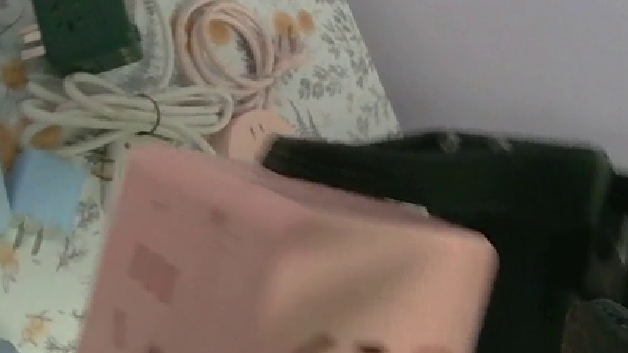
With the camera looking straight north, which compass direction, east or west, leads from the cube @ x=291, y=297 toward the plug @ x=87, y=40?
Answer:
West.
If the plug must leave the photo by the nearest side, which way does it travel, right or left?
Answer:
Left.
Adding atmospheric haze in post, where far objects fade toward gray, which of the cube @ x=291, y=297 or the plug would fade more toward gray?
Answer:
The plug.
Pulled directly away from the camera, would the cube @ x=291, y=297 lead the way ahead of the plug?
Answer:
No.
